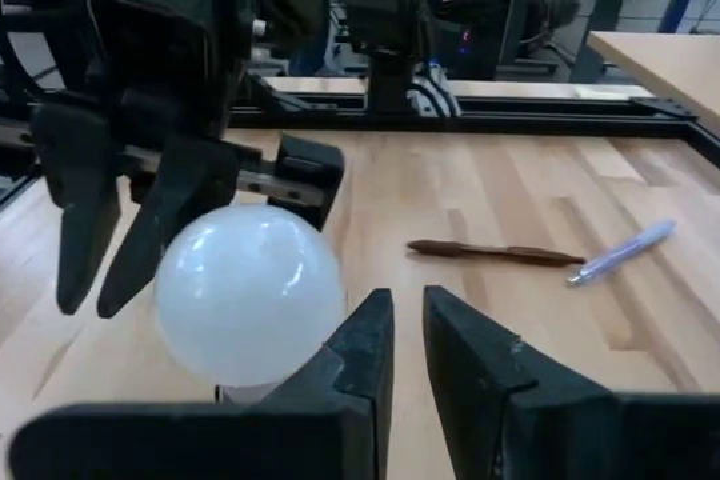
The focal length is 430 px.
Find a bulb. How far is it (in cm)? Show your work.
Position in the image: (248, 296)
Edges: (185, 366), (307, 222)
Span in the image = √((307 - 185)² + (366 - 222)²) = 189 px
Physical span ≈ 5.6 cm
Depth = focal length × physical span / span in the image = 430 × 5.6 / 189 = 12.7 cm
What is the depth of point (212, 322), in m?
0.120
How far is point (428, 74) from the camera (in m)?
0.513
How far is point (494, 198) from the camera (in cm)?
41.4
